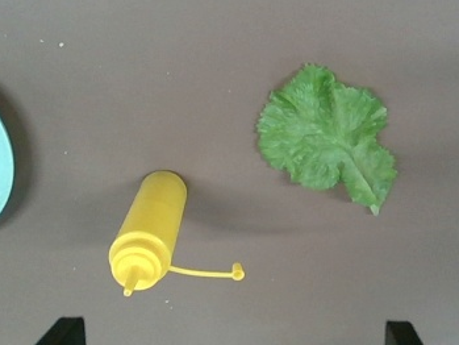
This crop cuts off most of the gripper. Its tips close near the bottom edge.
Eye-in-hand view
Input: What distance is the yellow squeeze bottle from the robot's fingertips?
Output: About 23.6 centimeters.
Input: Left or right: where is the leaf relative to the jaws?
Output: Right.
Input: For the gripper to line up with the leaf, what vertical move in the tool frame is needed?
Output: 4.2 centimeters up.
Input: What's the forward offset of the leaf from the fingertips along the tool axis?
Output: About 33.6 centimeters.
